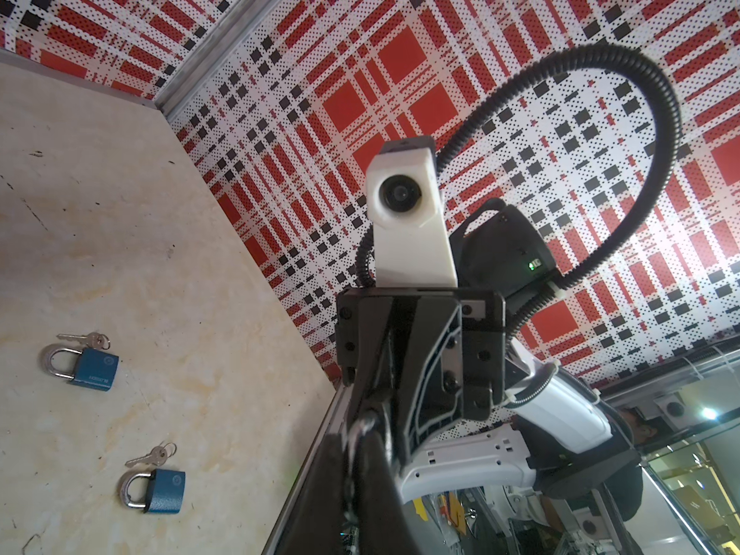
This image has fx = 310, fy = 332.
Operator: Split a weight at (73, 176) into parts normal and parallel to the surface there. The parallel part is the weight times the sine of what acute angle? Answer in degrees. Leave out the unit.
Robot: 0
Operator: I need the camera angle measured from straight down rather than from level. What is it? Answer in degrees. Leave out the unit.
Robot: 74
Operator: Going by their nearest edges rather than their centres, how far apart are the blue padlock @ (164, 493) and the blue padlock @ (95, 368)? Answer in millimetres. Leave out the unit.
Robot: 85
